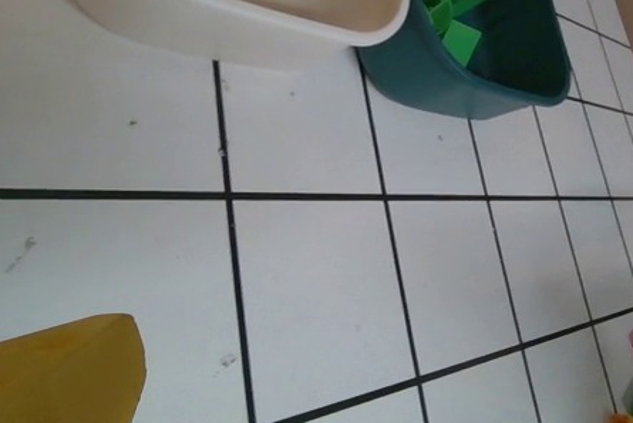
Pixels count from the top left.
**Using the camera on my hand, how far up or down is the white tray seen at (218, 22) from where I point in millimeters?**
Just 14 mm up.

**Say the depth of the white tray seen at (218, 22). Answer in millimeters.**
Its depth is about 224 mm.

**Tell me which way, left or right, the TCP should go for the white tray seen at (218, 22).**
Looks like left.

